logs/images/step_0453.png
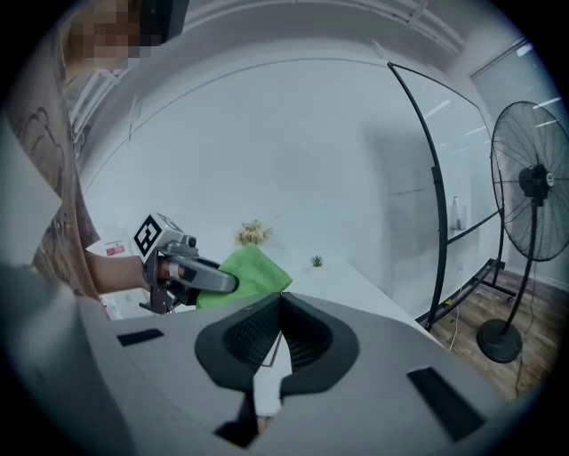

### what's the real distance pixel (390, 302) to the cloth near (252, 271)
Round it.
About 16 in.

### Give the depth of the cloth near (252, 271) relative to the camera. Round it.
About 7 in.

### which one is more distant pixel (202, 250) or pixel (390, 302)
Pixel (202, 250).

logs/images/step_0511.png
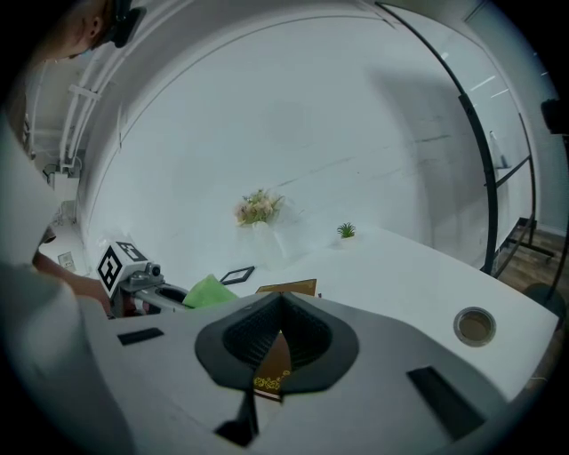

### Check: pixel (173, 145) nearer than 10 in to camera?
No.

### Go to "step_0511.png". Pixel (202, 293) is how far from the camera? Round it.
About 6 in.

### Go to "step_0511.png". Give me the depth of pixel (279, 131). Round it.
About 20 in.

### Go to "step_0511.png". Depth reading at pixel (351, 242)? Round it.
About 17 in.

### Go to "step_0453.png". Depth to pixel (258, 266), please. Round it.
About 7 in.

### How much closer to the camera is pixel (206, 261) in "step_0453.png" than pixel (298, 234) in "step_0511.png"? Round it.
13 in.

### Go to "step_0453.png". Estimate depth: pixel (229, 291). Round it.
About 7 in.

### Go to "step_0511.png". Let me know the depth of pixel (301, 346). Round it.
About 3 in.

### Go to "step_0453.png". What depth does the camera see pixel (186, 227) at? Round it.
About 29 in.

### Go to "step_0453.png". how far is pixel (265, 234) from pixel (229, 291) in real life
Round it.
About 21 in.

